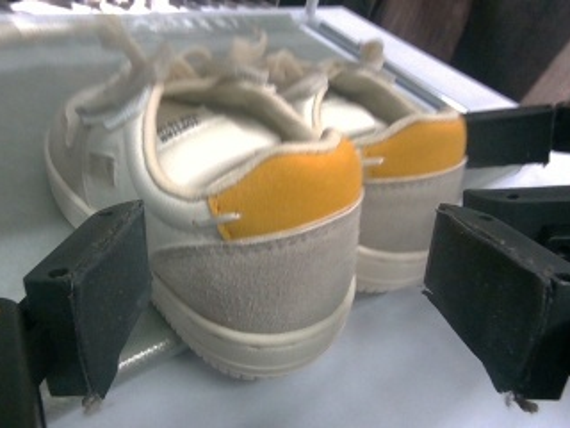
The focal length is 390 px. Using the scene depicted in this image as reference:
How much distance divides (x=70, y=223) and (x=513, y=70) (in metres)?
1.23

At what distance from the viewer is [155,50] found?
0.28 meters

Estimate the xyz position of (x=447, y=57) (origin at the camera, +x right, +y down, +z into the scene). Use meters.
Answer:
(0.485, -0.467, 1.197)

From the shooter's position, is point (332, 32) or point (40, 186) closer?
point (40, 186)

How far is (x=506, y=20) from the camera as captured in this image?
106.7cm

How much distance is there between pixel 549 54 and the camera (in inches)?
40.41

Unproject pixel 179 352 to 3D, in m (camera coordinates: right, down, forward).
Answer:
(-0.037, 0.048, 0.132)

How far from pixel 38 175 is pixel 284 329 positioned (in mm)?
138

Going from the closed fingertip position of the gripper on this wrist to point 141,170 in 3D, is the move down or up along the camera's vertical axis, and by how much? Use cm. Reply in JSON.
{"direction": "up", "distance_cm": 1.8}

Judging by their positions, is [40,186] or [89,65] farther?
[89,65]

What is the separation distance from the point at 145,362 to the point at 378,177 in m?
0.10

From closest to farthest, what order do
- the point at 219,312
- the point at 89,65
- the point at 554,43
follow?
the point at 219,312 → the point at 89,65 → the point at 554,43

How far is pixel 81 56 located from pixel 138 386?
23.1cm

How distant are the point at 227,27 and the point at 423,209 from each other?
29.1cm

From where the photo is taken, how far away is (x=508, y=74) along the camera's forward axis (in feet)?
3.58

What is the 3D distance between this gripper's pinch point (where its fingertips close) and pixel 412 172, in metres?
0.05

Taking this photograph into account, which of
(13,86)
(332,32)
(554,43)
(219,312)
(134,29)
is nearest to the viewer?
(219,312)

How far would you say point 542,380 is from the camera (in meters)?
0.07

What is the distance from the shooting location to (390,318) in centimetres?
16.7

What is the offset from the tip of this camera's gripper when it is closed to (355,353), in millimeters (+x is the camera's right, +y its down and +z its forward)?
(27, 46, 36)

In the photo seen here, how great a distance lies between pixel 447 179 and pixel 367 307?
67 mm

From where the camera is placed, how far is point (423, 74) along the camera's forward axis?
39.8 cm

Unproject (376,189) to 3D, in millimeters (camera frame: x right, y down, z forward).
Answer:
(30, -8, 131)

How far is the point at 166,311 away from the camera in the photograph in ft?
0.37

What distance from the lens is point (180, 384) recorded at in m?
0.12

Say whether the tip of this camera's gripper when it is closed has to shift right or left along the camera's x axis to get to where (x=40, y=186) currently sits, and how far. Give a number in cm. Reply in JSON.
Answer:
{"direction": "left", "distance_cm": 10.9}

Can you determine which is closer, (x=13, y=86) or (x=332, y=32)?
(x=13, y=86)
